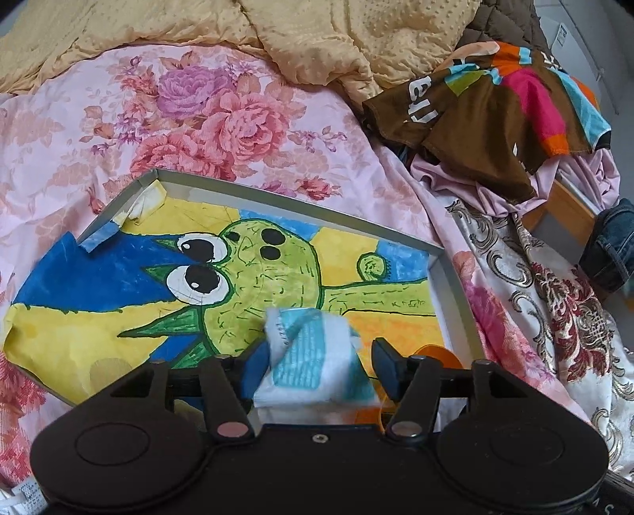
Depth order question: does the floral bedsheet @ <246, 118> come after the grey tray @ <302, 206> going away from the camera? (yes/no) yes
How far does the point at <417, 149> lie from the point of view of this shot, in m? I'd say 0.456 m.
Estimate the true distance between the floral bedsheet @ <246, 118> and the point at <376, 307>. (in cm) 34.3 cm or so.
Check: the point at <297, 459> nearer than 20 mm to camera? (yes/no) no
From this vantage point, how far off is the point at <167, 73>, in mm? The camera is 353 mm from the point at <167, 73>.
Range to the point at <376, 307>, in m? I'd estimate 0.282 m.
